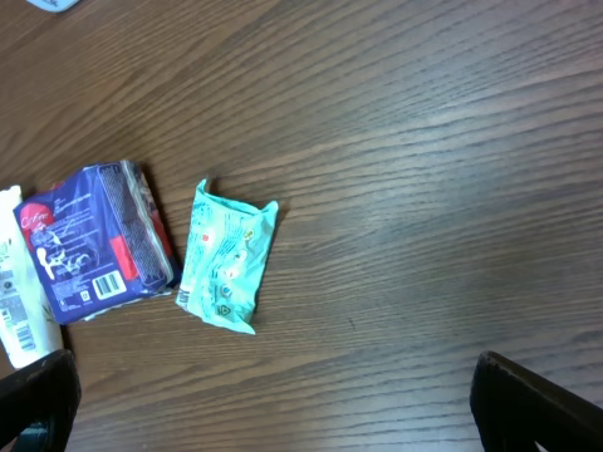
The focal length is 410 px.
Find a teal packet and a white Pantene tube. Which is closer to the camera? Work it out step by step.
Teal packet: pixel (233, 226), depth ≈ 32.4 cm
White Pantene tube: pixel (29, 332), depth ≈ 41.7 cm
Compare the depths: 32.4 < 41.7
Closer to the camera: teal packet
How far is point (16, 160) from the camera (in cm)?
46.2
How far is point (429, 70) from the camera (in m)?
0.28
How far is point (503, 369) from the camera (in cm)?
8.2
